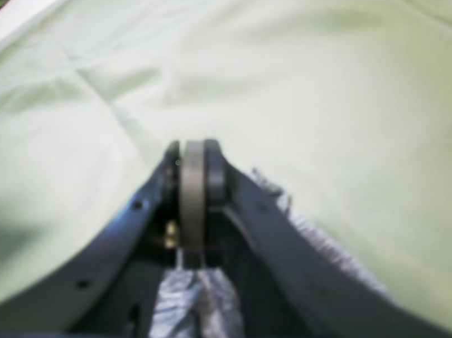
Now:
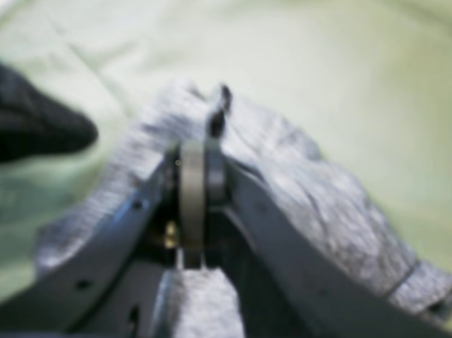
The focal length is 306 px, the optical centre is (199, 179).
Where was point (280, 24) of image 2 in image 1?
[325, 51]
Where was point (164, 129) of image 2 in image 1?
hidden
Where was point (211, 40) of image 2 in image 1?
[241, 68]
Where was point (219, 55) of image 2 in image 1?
[251, 86]
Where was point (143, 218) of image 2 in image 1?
on the gripper
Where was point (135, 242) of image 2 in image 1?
on the gripper
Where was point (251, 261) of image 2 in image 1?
on the gripper
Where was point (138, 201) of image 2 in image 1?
on the gripper
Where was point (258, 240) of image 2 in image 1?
on the gripper
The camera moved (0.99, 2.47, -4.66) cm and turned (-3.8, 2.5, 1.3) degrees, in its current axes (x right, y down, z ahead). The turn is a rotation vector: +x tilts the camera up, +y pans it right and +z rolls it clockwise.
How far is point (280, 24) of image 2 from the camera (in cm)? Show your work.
Match in image 1: (325, 51)
Lens distortion: small
Corrected for the turn = (325, 51) rotated by (3.8, -2.5, -1.3) degrees = (310, 26)
Parallax in x = 310 - 280 = 30 px
Pixels from centre = 310 - 199 = 111 px
Depth = (focal length · move right - pixels from centre · move ahead) / parallax = (306 · 0.99 - 111 · (-4.66)) / 30 = (302.94 - (-517.26)) / 30 = 820.2 / 30 = 27.3 cm
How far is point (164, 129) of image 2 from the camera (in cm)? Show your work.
Match in image 1: hidden, so can't triangulate
Estimated depth ≈ 25.3 cm
